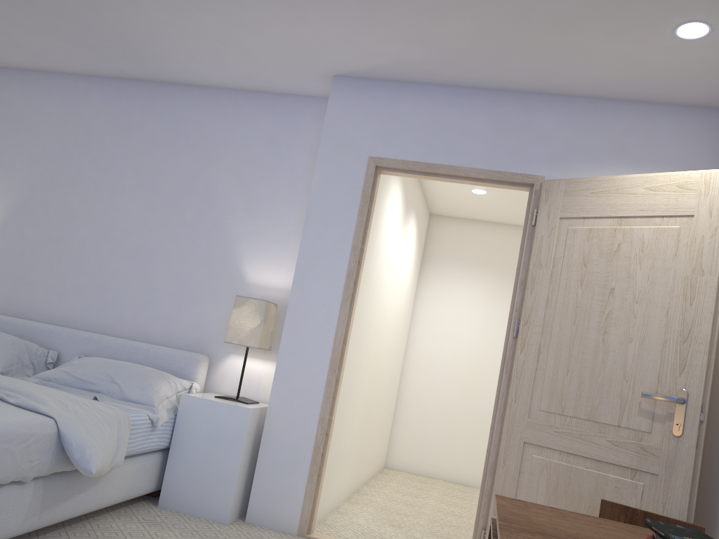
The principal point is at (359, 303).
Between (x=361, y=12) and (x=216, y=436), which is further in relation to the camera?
(x=216, y=436)

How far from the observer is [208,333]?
3.79 meters

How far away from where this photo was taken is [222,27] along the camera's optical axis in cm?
320

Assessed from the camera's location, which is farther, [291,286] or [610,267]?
[291,286]

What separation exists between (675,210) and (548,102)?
0.93 m

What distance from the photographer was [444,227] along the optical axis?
611 centimetres

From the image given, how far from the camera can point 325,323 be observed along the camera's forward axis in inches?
132

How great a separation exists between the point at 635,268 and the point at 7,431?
2599mm

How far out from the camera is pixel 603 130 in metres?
3.18

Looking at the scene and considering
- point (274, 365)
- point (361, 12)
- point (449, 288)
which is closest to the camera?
point (361, 12)

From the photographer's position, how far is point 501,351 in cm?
585

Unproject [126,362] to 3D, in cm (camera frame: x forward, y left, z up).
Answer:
(347, 130, -33)

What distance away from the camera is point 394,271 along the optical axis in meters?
4.69

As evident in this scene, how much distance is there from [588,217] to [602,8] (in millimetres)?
921

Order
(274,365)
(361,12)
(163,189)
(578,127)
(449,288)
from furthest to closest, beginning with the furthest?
(449,288) > (163,189) > (274,365) > (578,127) > (361,12)

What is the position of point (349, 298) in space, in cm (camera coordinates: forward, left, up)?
(333, 5, 2)

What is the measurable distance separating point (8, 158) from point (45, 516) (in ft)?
9.15

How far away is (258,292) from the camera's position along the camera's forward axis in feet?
12.3

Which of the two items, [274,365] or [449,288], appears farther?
[449,288]

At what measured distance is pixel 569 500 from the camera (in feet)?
9.09

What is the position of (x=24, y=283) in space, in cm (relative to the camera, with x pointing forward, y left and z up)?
(408, 220, 12)

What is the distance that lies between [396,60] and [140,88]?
73.5 inches

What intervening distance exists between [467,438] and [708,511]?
10.6 feet
